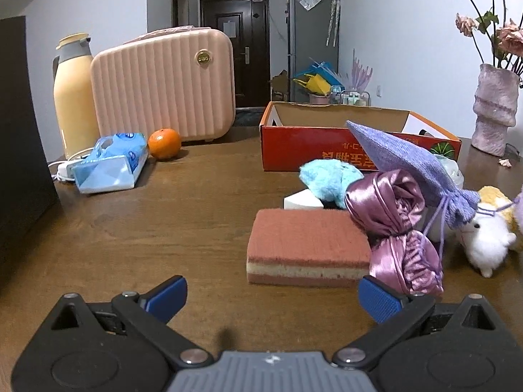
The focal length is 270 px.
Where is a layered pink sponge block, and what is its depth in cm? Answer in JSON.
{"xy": [307, 246], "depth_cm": 20.7}
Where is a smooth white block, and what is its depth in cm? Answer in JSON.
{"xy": [300, 199], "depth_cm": 28.8}
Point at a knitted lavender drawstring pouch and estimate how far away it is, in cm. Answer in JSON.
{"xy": [404, 162], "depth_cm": 19.2}
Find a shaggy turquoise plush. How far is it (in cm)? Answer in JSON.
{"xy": [330, 179], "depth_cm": 28.9}
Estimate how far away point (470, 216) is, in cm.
17.6
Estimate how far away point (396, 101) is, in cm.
150.0
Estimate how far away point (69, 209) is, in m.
0.323
